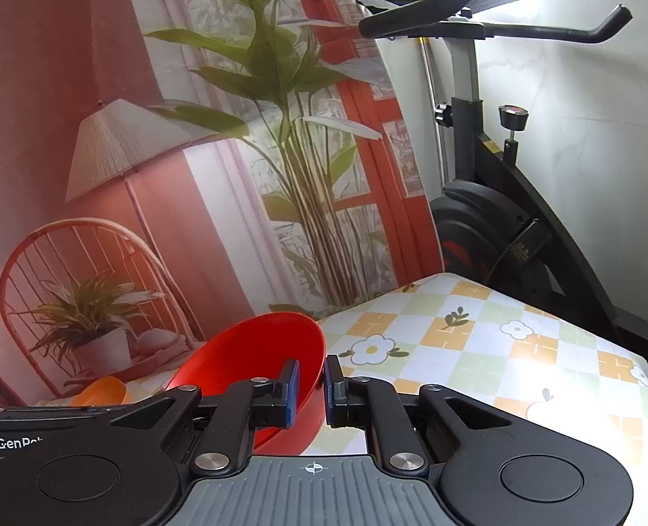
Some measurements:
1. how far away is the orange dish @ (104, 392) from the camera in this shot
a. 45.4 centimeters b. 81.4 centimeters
a.
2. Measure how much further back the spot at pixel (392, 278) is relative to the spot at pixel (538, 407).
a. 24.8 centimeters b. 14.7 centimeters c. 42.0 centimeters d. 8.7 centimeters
c.
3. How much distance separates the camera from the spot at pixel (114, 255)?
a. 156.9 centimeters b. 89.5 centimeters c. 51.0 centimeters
c.
